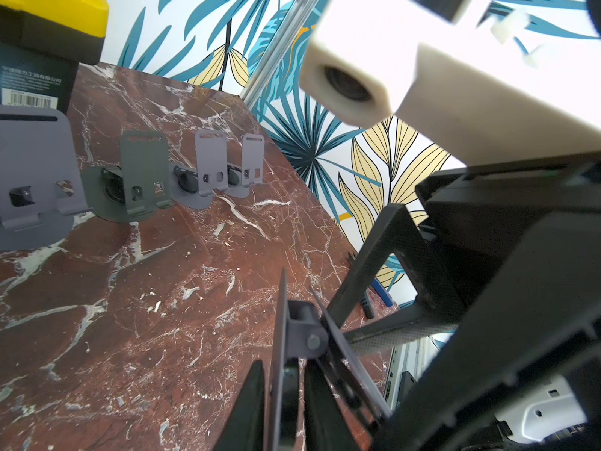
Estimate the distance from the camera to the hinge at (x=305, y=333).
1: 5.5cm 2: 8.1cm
2
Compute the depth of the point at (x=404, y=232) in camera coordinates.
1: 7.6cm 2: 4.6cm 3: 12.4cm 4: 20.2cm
3
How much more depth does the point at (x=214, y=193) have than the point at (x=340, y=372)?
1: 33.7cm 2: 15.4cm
1
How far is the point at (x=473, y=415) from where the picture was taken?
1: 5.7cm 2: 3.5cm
1
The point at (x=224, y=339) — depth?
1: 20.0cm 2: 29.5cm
2
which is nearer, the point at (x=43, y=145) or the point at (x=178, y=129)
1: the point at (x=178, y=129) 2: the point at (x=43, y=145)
2
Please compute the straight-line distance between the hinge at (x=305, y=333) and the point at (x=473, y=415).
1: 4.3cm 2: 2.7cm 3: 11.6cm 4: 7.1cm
1
